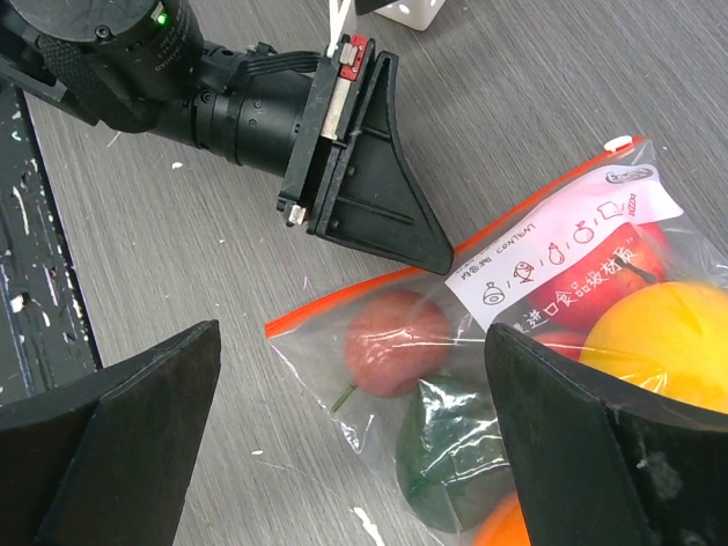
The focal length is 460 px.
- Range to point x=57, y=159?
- 15.6 inches
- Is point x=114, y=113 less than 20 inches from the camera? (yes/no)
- yes
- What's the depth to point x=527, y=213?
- 9.9 inches
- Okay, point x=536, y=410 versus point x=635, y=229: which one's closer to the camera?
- point x=536, y=410
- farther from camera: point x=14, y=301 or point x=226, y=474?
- point x=14, y=301
